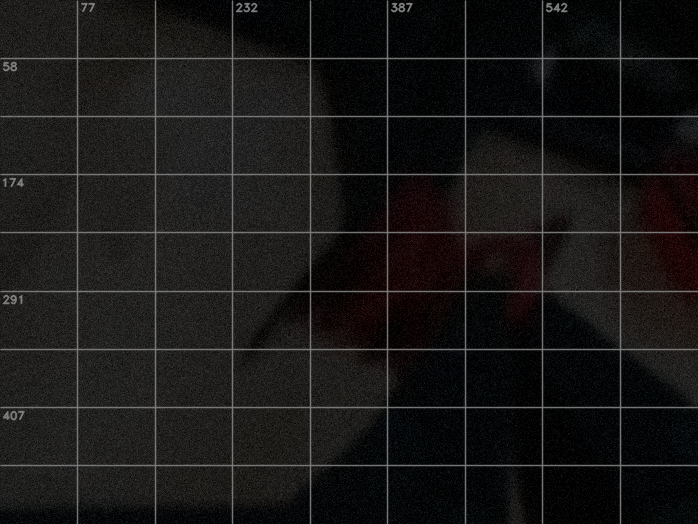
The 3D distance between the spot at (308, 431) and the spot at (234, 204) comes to 6.2 inches.
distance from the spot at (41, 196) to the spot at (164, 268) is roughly 3.1 inches
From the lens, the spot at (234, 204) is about 21.1 inches away.
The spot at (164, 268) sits 19.1 inches from the camera.
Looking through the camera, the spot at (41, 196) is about 19.2 inches away.
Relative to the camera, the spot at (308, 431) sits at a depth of 17.6 inches.
